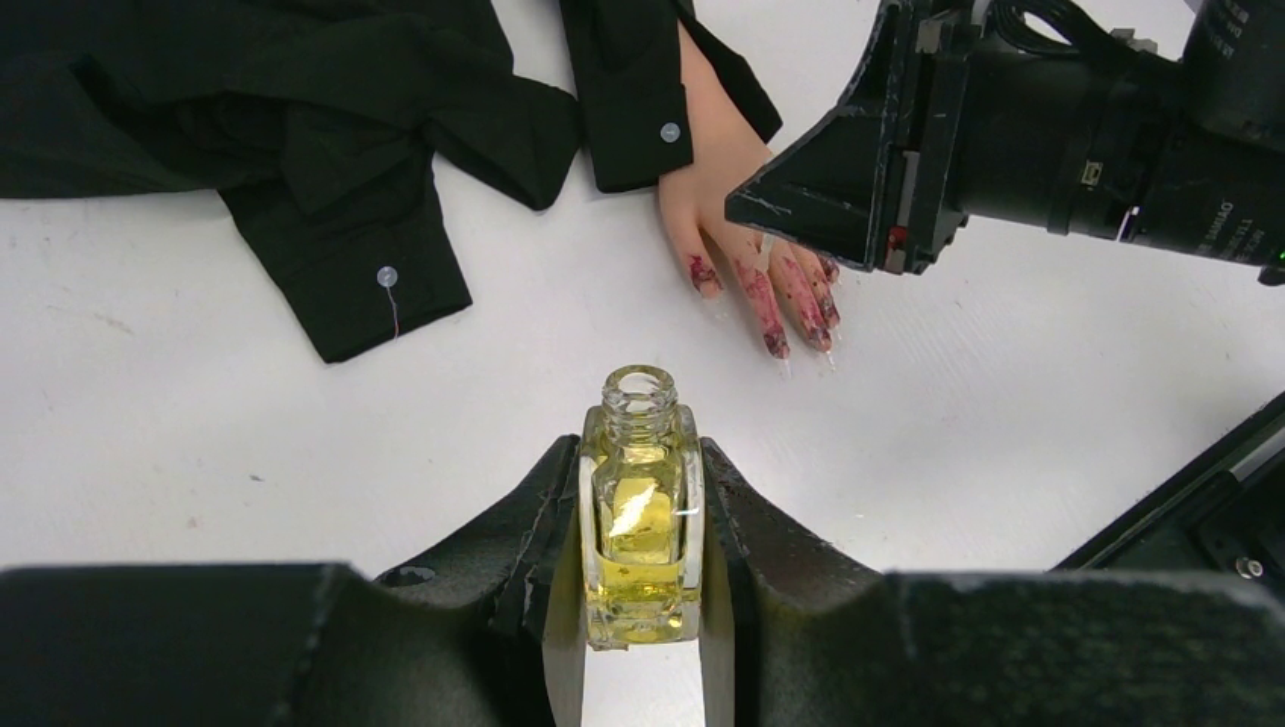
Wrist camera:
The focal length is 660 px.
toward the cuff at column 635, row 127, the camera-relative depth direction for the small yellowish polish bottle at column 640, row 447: farther
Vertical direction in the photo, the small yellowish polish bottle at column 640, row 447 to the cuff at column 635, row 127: up.
